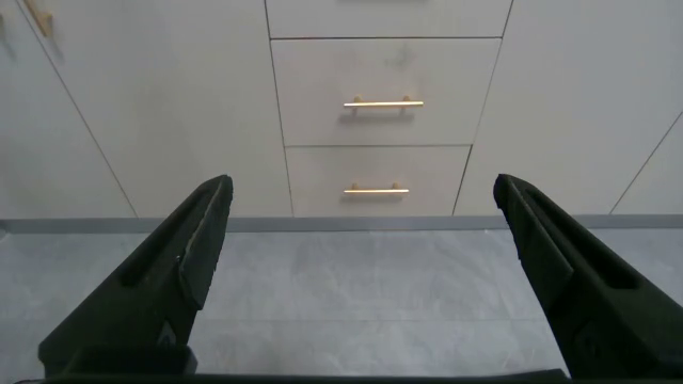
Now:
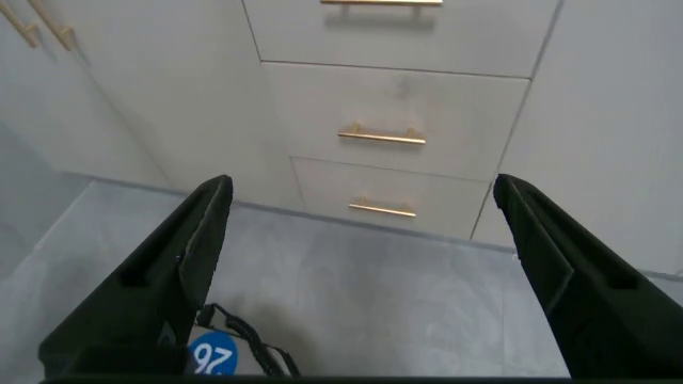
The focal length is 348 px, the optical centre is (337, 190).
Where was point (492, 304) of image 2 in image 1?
[481, 273]
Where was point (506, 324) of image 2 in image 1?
[499, 287]
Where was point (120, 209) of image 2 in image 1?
[54, 261]
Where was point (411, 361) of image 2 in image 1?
[430, 338]
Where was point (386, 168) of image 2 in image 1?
[381, 144]
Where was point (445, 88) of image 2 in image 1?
[436, 51]
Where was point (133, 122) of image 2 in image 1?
[103, 131]
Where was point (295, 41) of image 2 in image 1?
[309, 16]
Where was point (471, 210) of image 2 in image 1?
[453, 179]
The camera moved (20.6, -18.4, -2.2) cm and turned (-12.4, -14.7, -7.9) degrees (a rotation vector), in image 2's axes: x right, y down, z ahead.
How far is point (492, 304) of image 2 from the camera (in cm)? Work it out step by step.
Same point in image 1: (481, 273)
Lens distortion: small
Corrected for the turn = (481, 273) rotated by (12.4, 14.7, 7.9) degrees = (583, 230)
Shift in x = 583 - 492 = 91 px
Pixels from centre = 583 - 337 = 246 px
Depth = (focal length * move right - pixels from centre * move ahead) / shift = (348 * 20.6 - 246 * (-2.2)) / 91 = (7168.8 - (-541.2)) / 91 = 7710 / 91 = 84.7 cm
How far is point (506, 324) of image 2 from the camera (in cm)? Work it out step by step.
Same point in image 1: (499, 287)
Lens distortion: small
Corrected for the turn = (499, 287) rotated by (12.4, 14.7, 7.9) degrees = (601, 249)
Shift in x = 601 - 506 = 95 px
Pixels from centre = 601 - 337 = 264 px
Depth = (focal length * move right - pixels from centre * move ahead) / shift = (348 * 20.6 - 264 * (-2.2)) / 95 = (7168.8 - (-580.8)) / 95 = 7749.6 / 95 = 81.6 cm
